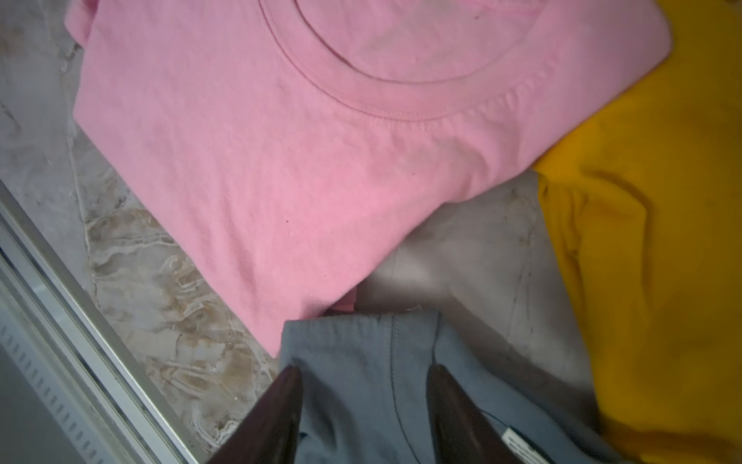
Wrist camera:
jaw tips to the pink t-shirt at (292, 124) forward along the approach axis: 9.7 cm
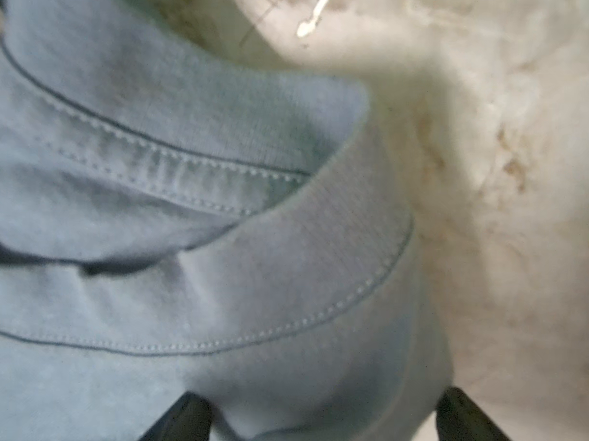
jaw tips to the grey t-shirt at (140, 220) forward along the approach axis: 0.9 cm
